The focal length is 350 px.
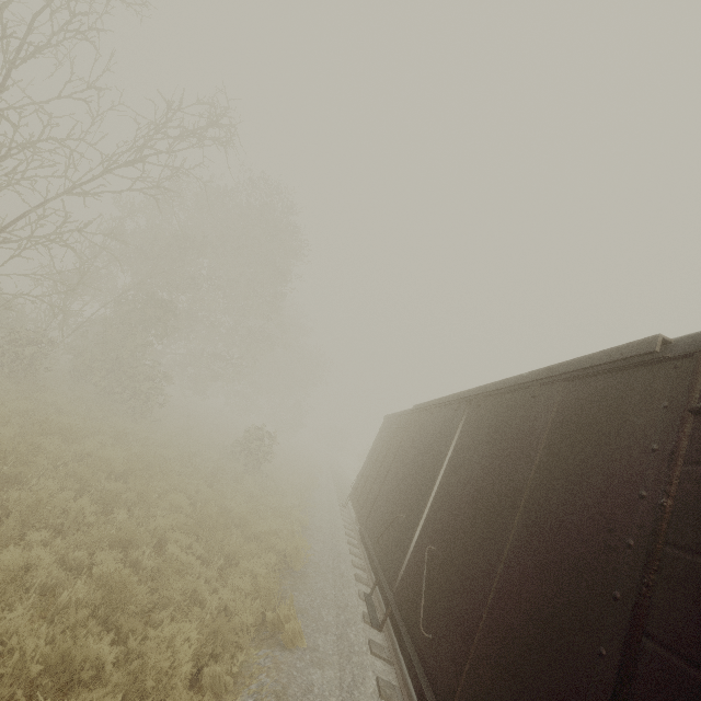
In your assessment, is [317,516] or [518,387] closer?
[518,387]

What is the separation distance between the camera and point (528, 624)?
277cm

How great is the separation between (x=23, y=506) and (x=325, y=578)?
21.0ft

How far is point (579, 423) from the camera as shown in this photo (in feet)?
10.9

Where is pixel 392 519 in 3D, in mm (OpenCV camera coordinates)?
(874, 3508, 7266)

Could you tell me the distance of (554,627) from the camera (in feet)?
8.32

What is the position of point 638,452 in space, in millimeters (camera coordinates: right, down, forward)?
(2105, 750, 2566)

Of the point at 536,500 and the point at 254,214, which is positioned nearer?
the point at 536,500

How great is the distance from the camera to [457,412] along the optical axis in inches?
261

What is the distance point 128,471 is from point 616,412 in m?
11.1

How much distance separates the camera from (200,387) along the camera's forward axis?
88.9 feet

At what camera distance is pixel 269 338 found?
26.5 m

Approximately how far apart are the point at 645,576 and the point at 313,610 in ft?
21.8

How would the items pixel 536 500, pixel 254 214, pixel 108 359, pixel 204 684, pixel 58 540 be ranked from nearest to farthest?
pixel 536 500 < pixel 204 684 < pixel 58 540 < pixel 108 359 < pixel 254 214

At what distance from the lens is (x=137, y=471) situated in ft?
33.0

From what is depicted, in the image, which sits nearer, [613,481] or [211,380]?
[613,481]

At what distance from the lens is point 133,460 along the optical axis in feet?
35.2

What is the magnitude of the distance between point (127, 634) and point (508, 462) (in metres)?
5.30

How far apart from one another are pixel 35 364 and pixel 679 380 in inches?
700

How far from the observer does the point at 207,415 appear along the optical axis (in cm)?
2859

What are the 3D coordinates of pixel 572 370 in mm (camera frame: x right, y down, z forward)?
(2232, 204, 3527)

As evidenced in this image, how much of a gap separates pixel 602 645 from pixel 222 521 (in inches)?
333

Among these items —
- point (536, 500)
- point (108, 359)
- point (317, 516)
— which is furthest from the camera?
point (108, 359)
